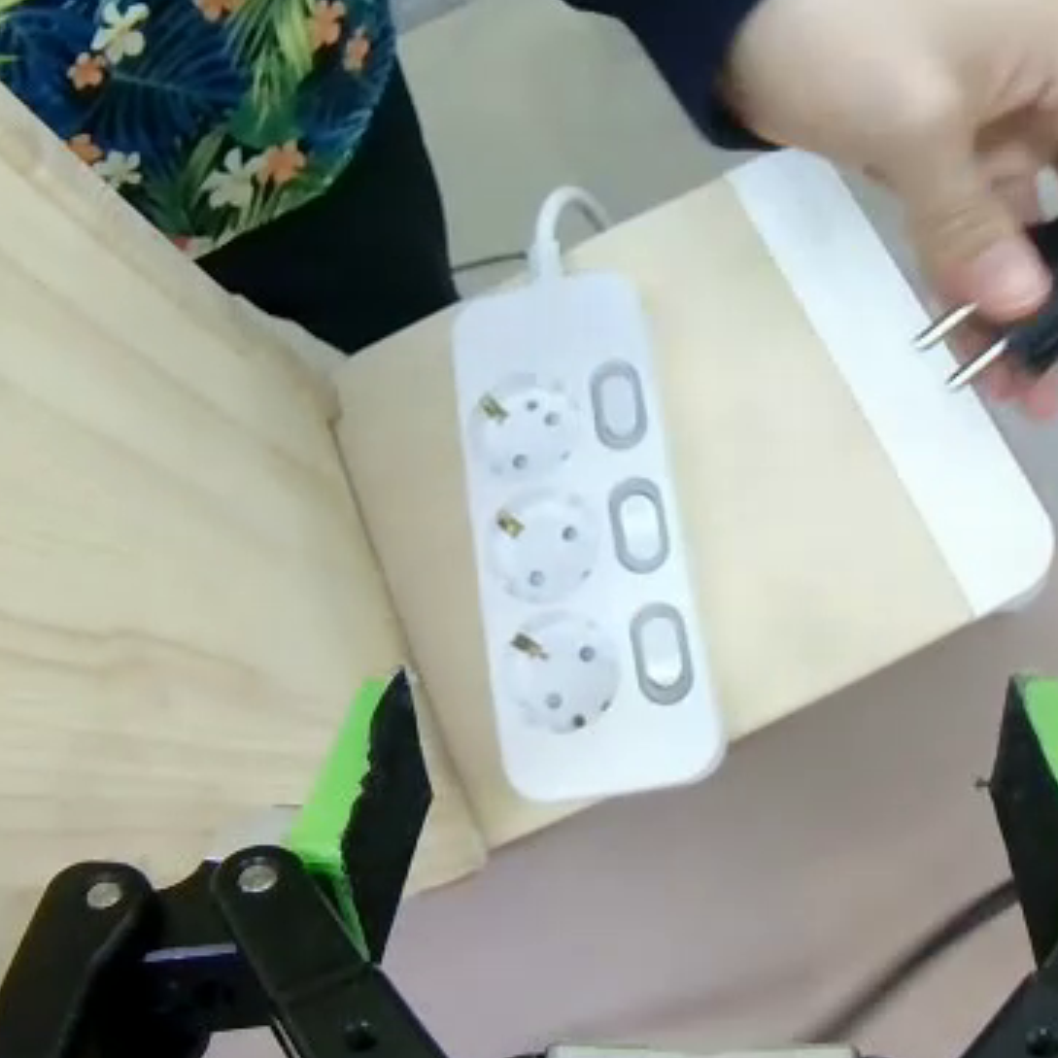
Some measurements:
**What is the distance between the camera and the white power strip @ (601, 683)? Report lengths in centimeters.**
35.5 centimeters, roughly.

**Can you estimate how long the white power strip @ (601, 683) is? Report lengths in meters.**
I'd guess 0.190 meters.

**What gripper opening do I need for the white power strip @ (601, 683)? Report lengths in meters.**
About 0.074 meters across.

